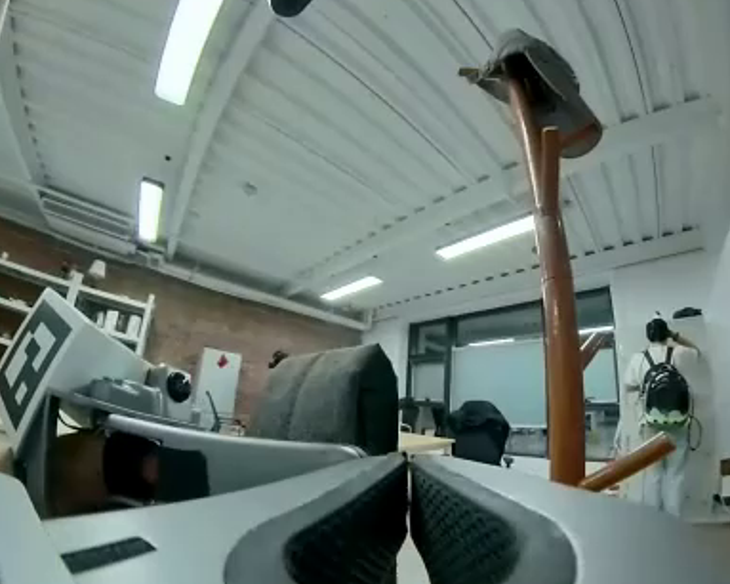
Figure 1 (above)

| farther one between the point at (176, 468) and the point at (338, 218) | the point at (338, 218) |
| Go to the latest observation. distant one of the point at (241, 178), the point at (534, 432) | the point at (534, 432) |
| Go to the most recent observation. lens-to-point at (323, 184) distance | 8.5 ft |
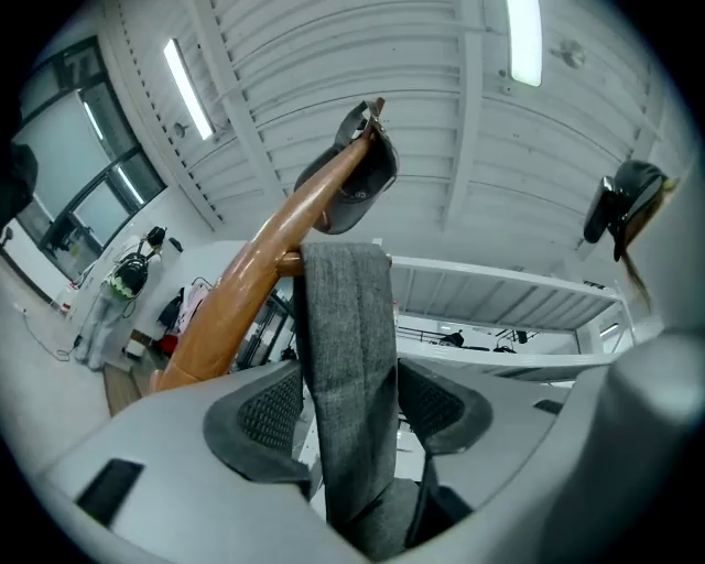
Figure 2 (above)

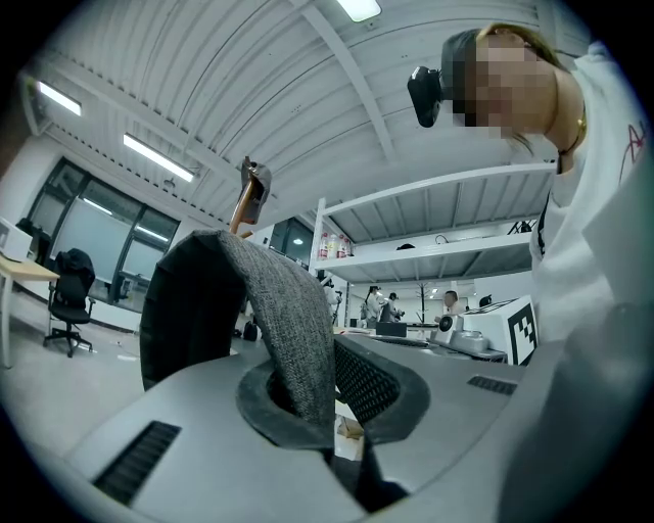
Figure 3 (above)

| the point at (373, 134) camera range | 4.4 ft |
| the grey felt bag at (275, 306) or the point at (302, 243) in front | the grey felt bag at (275, 306) |
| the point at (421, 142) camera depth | 4.2 ft |
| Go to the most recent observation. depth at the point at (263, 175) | 1.8 ft |
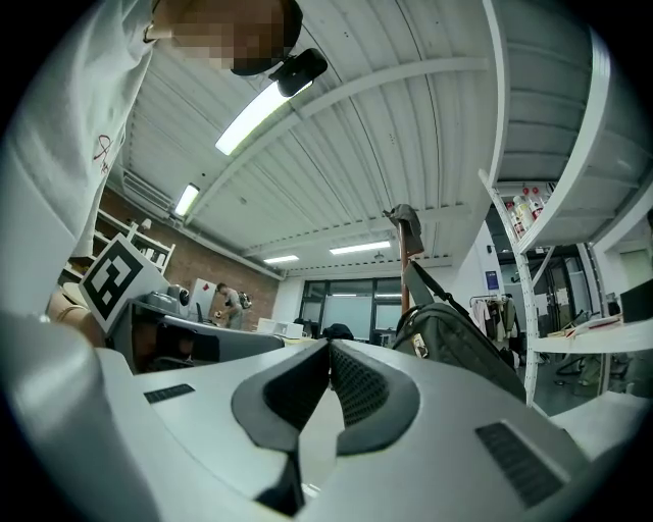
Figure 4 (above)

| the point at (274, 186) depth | 7.1 ft |
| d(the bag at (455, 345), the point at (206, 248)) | 16.9 ft |
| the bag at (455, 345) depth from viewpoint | 0.9 ft |
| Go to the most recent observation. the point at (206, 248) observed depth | 12.2 ft |
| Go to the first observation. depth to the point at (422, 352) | 14.8 ft |
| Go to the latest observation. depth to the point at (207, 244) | 11.6 ft |
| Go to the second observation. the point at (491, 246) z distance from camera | 5.1 ft |
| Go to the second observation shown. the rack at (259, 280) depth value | 0.3 ft |
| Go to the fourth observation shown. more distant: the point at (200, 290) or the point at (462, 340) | the point at (200, 290) |
